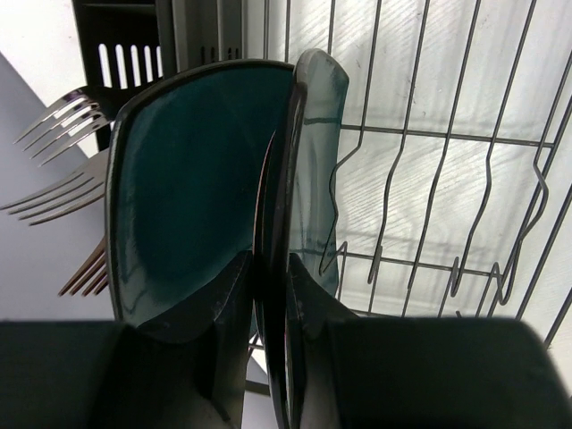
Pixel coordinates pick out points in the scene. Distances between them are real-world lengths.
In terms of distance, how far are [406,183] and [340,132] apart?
2.73 inches

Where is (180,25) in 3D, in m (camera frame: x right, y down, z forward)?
(-0.051, -0.097, 0.172)

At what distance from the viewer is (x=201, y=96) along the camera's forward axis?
0.483 ft

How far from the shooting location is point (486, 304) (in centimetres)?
32.2

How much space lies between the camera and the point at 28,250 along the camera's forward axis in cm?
29.5

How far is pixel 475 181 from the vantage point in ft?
0.916

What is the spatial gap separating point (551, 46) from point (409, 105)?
9.5cm

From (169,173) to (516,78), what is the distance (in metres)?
0.248

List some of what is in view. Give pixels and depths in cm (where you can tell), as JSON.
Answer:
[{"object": "black wire dish rack", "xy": [429, 179]}, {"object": "slotted cutlery holder", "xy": [134, 45], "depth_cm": 19.0}, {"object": "dark teal square plate", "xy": [183, 179], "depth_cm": 15.3}]

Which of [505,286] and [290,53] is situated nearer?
[290,53]

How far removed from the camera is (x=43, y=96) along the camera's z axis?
0.339 meters

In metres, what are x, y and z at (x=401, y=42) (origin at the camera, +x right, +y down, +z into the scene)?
(0.086, -0.128, 0.248)

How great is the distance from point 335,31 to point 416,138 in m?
0.101

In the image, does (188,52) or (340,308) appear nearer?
(340,308)

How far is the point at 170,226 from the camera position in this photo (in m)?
0.154

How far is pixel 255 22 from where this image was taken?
262 mm

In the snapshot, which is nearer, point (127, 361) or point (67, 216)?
point (127, 361)

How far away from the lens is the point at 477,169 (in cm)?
27.5
